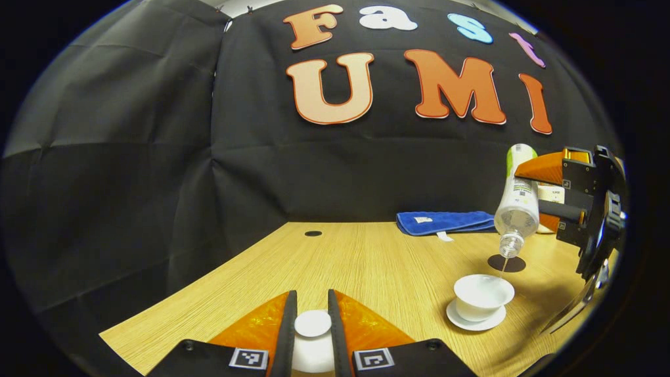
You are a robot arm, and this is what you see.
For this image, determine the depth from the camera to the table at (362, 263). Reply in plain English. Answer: Roughly 42 cm from the viewpoint.
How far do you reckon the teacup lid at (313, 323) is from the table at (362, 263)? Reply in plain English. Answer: My estimate is 35 cm.
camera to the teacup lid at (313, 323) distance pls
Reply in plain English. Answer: Depth: 9 cm.
